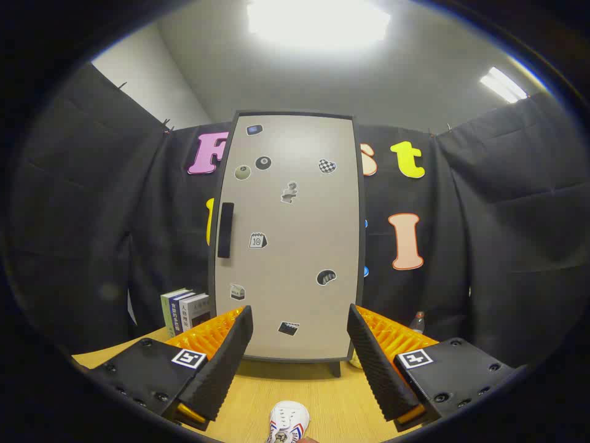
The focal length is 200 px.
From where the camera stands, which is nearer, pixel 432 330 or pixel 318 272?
pixel 318 272

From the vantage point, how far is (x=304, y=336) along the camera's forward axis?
0.433 meters

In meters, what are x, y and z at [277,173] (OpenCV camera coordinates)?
(-0.046, -0.142, 0.509)

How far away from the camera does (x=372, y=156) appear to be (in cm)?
104.4

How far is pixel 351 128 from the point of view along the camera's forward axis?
0.548 meters

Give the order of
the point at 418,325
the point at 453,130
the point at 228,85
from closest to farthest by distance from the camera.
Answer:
the point at 418,325 → the point at 453,130 → the point at 228,85

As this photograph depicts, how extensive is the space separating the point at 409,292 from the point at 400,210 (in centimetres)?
50.7

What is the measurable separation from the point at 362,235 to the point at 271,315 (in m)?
0.321

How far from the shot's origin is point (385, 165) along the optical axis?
1031mm

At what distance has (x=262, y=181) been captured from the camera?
504 millimetres

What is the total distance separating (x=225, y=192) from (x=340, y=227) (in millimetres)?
307

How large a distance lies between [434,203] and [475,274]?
0.517 meters

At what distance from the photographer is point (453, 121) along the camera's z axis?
5.888ft

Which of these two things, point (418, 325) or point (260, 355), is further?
point (418, 325)

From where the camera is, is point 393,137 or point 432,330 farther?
point 393,137

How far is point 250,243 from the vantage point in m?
0.472

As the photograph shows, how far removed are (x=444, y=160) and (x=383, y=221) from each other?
640 mm

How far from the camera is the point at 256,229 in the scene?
47.8 centimetres

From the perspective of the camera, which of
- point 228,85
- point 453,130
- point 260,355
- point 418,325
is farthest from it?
point 228,85

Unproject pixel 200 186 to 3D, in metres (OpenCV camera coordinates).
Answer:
(-0.507, -0.219, 0.978)

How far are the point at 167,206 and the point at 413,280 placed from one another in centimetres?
140.6

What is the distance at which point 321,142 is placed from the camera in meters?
0.533

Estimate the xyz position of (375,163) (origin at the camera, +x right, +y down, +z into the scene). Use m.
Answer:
(0.452, -0.382, 1.034)
